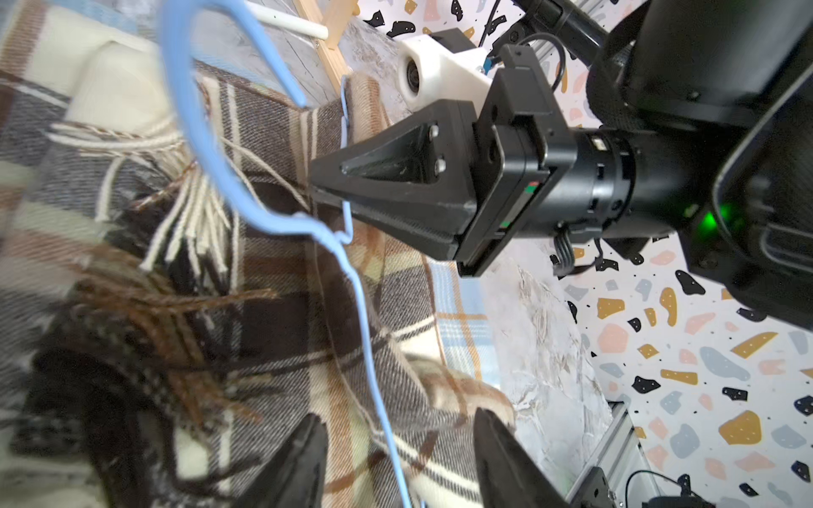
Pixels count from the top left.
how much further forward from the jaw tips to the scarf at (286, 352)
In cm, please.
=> I'd say 8.0 cm.
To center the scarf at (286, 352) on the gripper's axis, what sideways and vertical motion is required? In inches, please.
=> Shift 3.0 in to the left and 1.7 in down.
